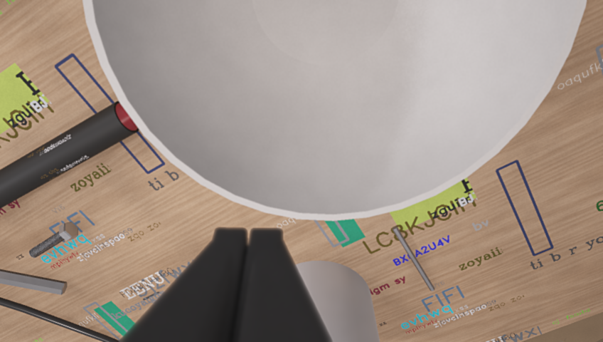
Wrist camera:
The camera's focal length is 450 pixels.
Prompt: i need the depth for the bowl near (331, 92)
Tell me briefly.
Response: About 21.5 centimeters.

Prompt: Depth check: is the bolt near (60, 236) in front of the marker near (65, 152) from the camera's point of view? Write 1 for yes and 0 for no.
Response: 0

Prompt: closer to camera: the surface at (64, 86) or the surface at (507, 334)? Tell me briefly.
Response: Going with the surface at (64, 86).

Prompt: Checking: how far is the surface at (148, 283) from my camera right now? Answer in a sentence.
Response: The depth is 28.2 centimeters.

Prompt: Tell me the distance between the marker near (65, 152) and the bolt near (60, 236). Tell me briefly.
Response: approx 6.3 centimeters

